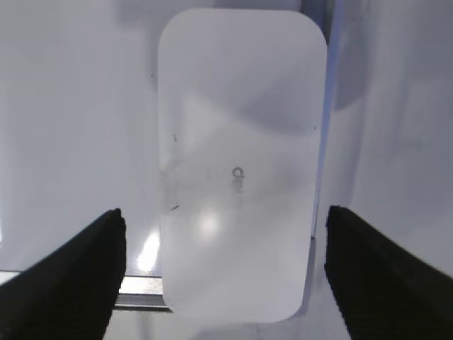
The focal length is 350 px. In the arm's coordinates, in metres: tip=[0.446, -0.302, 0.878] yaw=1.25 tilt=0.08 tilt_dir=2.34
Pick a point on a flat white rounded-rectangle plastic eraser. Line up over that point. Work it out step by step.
Flat white rounded-rectangle plastic eraser: at (241, 163)
Where the gripper would land: (222, 208)
Error right in the image ≈ 0.007 m
Error up in the image ≈ 0.019 m
Image right, in the arm's axes = (cos(yaw), sin(yaw)) = (cos(1.25), sin(1.25)) = (0.315, 0.949)
Image up, in the arm's axes = (-sin(yaw), cos(yaw)) = (-0.949, 0.315)
Move = error right × image right + error up × image up = 0.007 × (0.315, 0.949) + 0.019 × (-0.949, 0.315) = (-0.016, 0.013) m
New position = tip + move = (0.446, -0.302) + (-0.016, 0.013) = (0.430, -0.289) m
Length of the move = √((-0.016)² + 0.013²) = 0.021 m
Lined up already (within 0.02 m)? 0.021 ≥ 0.02, so no
